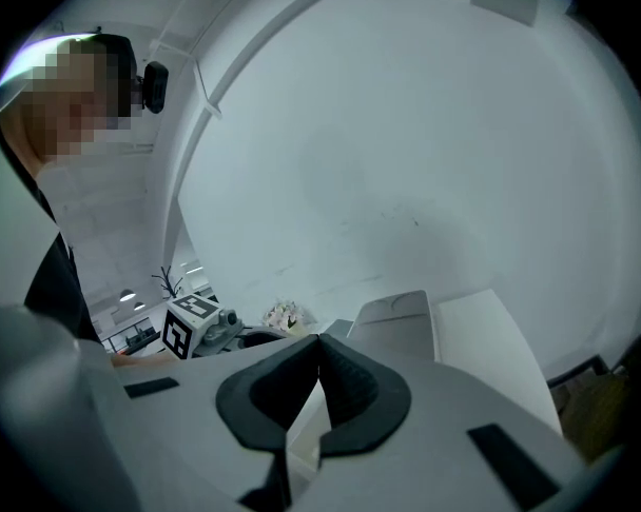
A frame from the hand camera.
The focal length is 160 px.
### Work out how far the spot at x=375, y=180 is from the spot at x=428, y=330. Use metres. Roughly is fine.
About 0.41 m

### distance camera the spot at x=428, y=330
Use metres. Roughly is fine.
About 0.26 m

### From where the camera stands, is the spot at x=276, y=191 or the spot at x=375, y=180 closer?
The spot at x=375, y=180

### How far off is the spot at x=269, y=290 from whoever took this picture, in metres? Roughly is fine.
About 0.82 m

